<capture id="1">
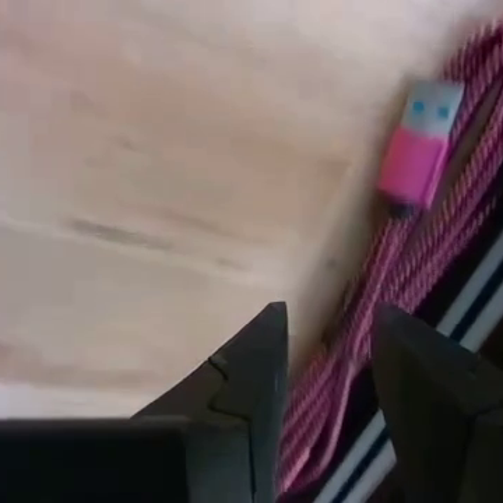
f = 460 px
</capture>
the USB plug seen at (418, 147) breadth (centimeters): 1.5
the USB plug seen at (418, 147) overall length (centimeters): 3.2
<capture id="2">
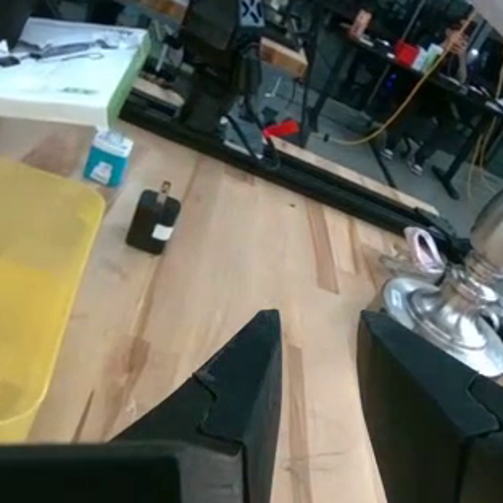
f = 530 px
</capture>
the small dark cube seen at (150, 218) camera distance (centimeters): 40.2
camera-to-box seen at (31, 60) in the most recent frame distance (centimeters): 29.6
